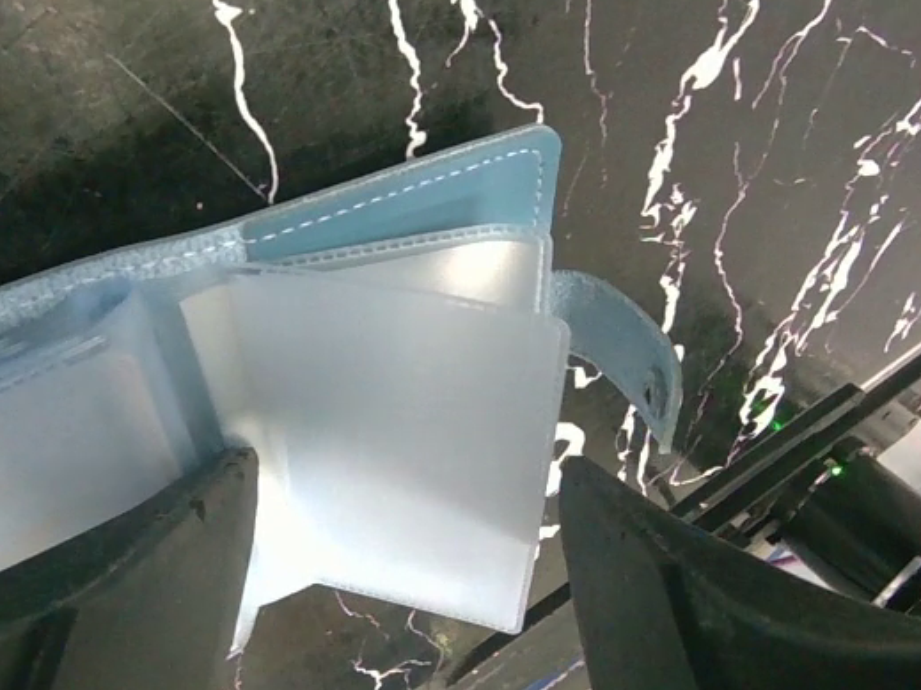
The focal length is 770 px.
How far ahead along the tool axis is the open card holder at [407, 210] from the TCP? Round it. Along where the gripper points, the separation between its tips and the open card holder at [407, 210] is 0.02m.
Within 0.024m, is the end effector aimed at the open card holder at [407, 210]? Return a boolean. false
